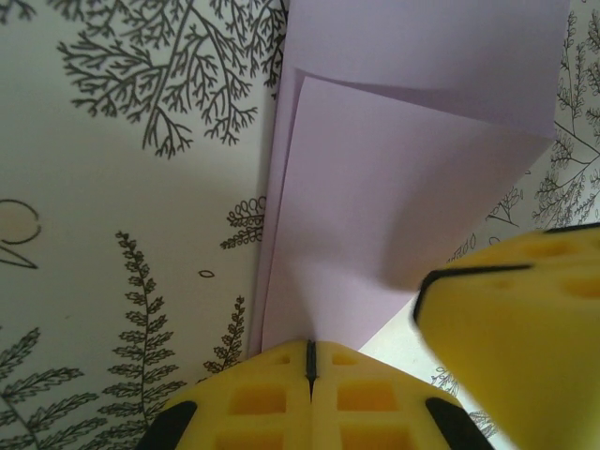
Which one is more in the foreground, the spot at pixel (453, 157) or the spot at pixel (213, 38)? the spot at pixel (213, 38)
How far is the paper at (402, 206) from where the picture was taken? 9.8 cm
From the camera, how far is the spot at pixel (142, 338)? 7.2 cm
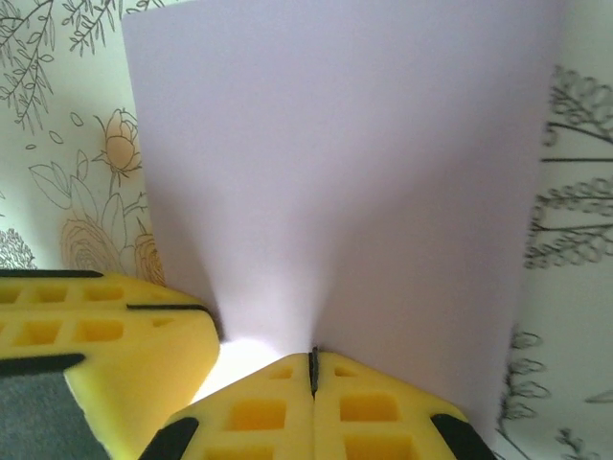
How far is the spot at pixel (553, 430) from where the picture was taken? 6.9 cm
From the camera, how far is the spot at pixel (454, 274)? 7.0 cm
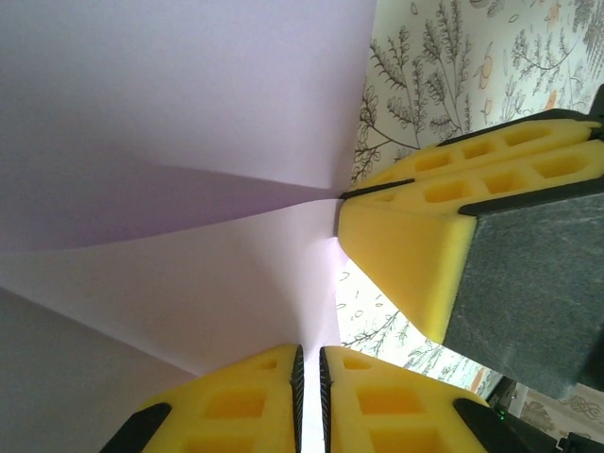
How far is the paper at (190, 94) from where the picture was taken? 7.0 cm
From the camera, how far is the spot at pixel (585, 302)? 7.5 cm
